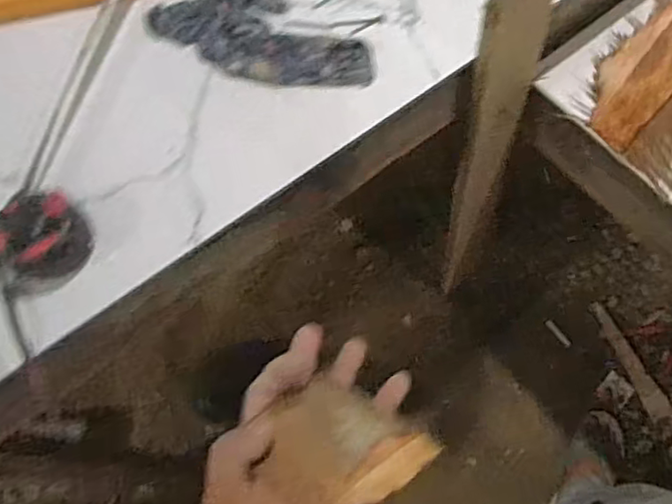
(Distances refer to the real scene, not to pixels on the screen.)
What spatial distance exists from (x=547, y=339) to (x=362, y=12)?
96.4 centimetres

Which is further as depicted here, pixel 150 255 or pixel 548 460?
pixel 548 460

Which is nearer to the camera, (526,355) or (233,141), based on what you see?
(233,141)

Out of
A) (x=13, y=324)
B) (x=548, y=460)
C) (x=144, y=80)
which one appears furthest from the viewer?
(x=548, y=460)

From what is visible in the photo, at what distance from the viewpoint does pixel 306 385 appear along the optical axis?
464 millimetres

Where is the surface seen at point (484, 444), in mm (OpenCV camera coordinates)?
(338, 424, 1372)

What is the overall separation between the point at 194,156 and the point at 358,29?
0.22m

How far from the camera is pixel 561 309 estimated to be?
137.1cm

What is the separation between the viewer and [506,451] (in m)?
1.36

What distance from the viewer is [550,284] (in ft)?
4.54

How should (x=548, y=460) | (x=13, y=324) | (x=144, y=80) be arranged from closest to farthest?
(x=13, y=324)
(x=144, y=80)
(x=548, y=460)

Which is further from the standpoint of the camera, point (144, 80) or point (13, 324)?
point (144, 80)

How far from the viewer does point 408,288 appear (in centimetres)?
144.0

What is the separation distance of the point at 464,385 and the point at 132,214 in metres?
0.99

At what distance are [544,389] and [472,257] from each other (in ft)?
1.11

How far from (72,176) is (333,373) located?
1.040 ft

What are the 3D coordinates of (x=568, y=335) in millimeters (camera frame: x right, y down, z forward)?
(538, 195, 1360)

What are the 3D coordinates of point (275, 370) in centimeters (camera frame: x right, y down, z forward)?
(-3.6, 8.1, 46.4)

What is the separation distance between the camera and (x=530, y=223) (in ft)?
4.54

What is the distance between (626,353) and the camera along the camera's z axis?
1.31m

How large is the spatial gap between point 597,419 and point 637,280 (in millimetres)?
320

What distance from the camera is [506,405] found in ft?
4.55

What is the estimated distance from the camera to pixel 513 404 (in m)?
1.38
